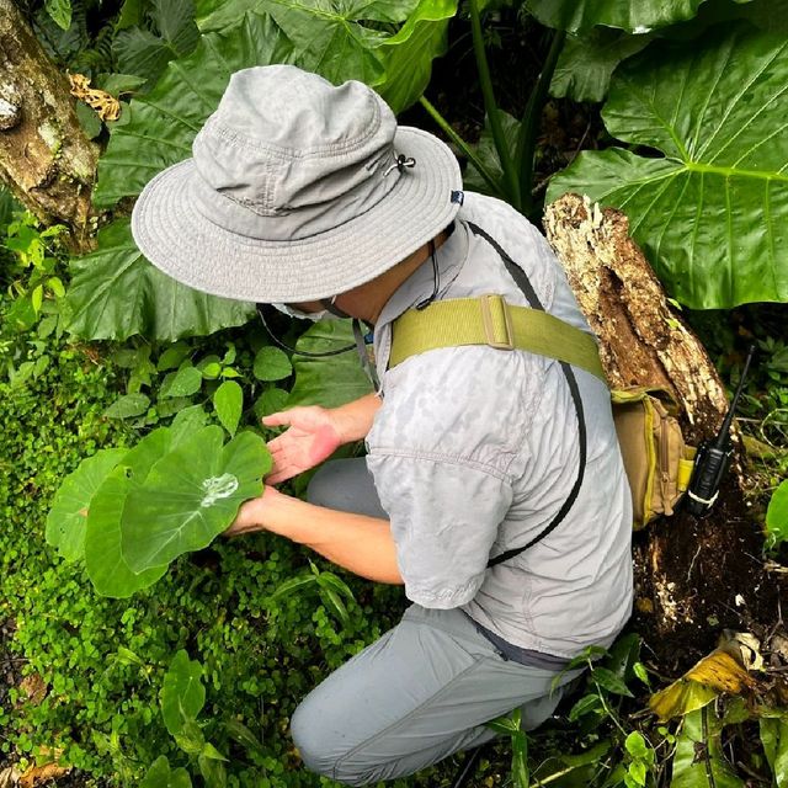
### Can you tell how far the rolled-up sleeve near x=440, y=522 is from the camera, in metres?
about 1.23 meters

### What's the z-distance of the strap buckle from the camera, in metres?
about 1.22 meters

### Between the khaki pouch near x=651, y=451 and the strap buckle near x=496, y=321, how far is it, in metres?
about 0.33 meters

